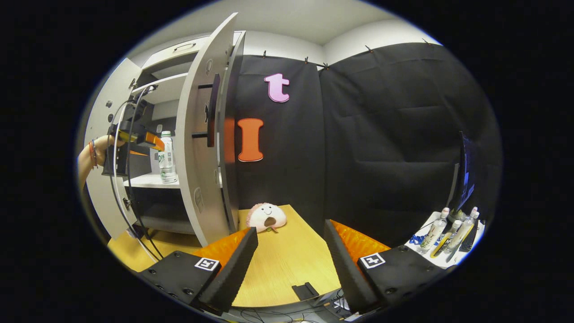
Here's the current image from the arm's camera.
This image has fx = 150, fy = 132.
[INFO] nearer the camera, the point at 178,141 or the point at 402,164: The point at 178,141.
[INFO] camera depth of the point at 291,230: 72.9 centimetres.
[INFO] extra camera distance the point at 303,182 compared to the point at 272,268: 66.2 centimetres.
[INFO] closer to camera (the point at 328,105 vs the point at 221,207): The point at 221,207.
